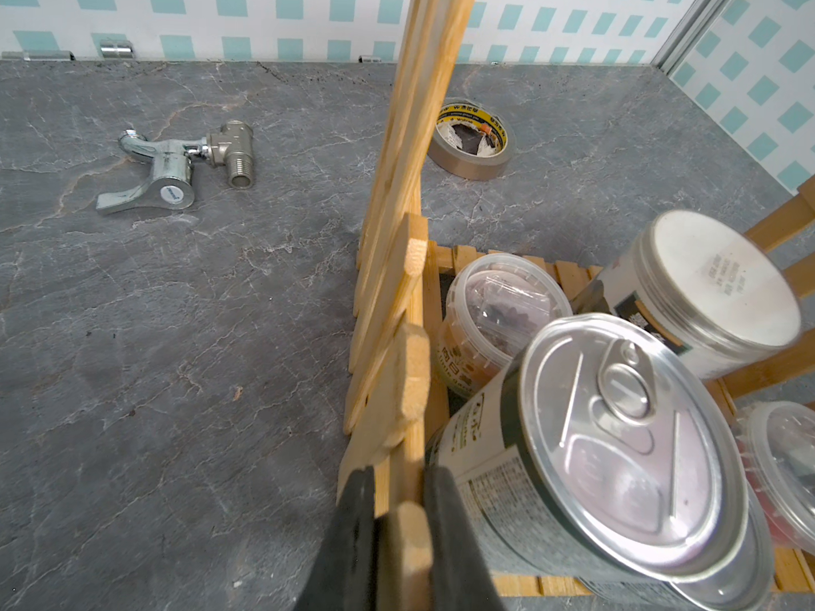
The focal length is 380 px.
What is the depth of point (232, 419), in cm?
22.6
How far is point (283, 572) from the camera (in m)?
0.194
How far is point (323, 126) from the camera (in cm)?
38.3
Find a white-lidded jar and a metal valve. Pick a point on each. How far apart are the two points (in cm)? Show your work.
White-lidded jar: pixel (692, 283), depth ≈ 19.0 cm
Metal valve: pixel (223, 148), depth ≈ 30.9 cm
Difference in the image plane ≈ 30.3 cm
Depth difference = 30.9 - 19.0 = 11.9 cm
Distance = sqrt(difference in the image plane^2 + depth difference^2) = sqrt(30.3^2 + 11.9^2) = 32.6 cm
